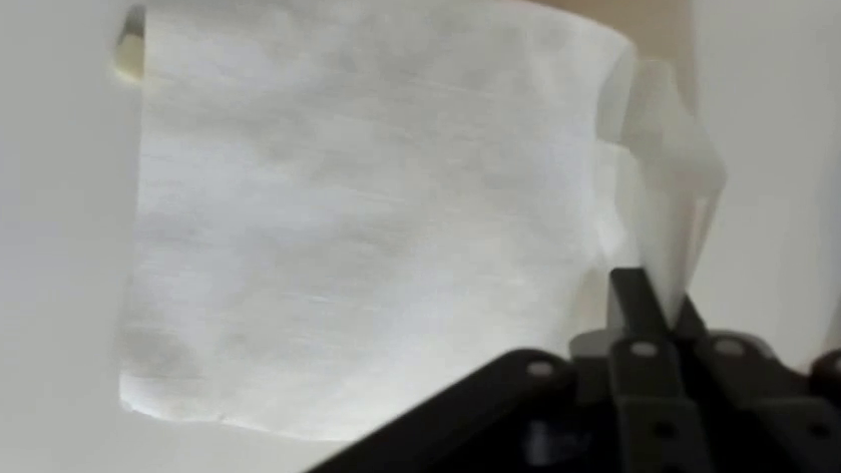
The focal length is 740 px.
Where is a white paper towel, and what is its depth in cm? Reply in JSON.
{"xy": [387, 178], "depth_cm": 18.8}
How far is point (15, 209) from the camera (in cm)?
17.4
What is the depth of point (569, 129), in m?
0.188
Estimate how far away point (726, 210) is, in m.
0.219
